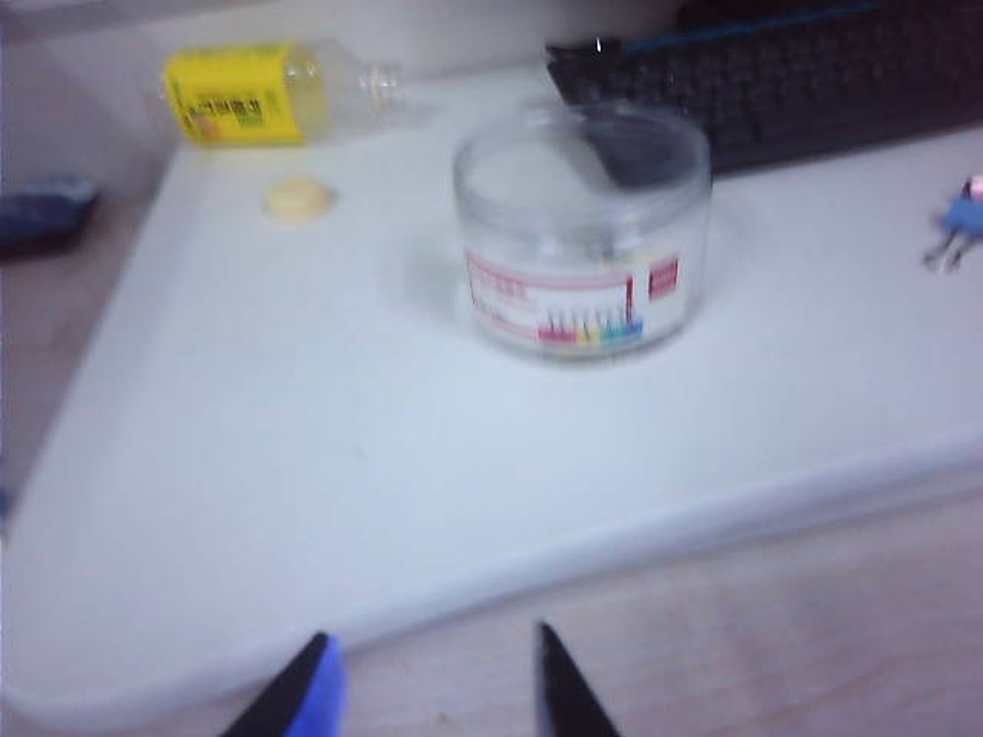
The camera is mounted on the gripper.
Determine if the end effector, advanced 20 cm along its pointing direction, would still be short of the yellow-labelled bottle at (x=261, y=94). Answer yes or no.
yes
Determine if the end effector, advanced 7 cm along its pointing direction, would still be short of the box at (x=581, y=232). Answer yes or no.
yes
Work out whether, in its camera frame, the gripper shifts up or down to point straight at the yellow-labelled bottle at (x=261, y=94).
up
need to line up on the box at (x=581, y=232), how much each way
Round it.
3 cm to the right, 0 cm up
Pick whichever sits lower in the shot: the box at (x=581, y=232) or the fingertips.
the fingertips
